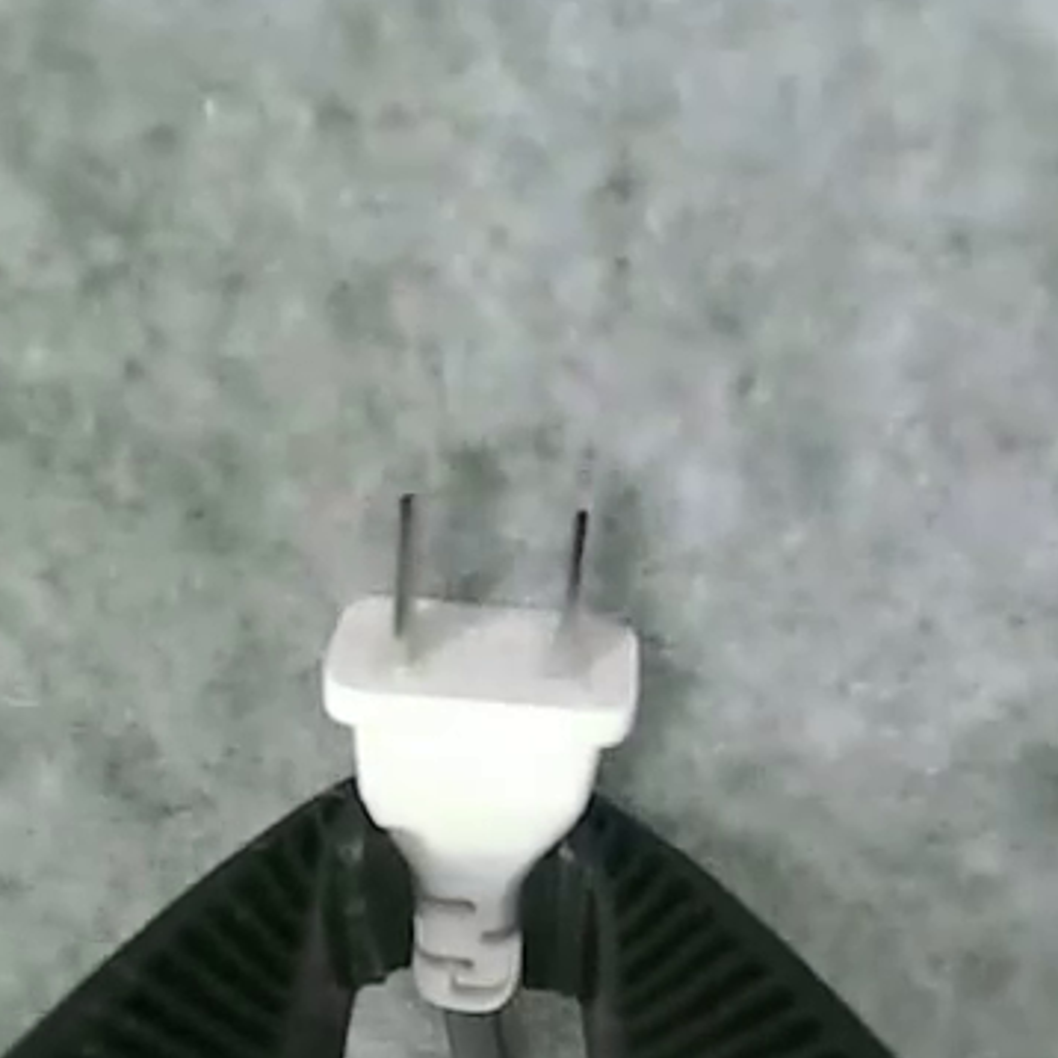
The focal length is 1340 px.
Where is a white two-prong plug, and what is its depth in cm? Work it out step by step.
Location: (486, 713)
Endpoints: (326, 679), (589, 795)
Size in the image = sqrt((589 - 326)^2 + (795 - 679)^2) = 287 px
Physical size: about 2.4 cm
Distance from the camera = focal length * physical size / size in the image = 1340 * 2.4 / 287 = 11.2 cm
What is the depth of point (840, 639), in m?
0.12
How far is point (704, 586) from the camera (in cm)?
12.1
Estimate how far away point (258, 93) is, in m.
0.11
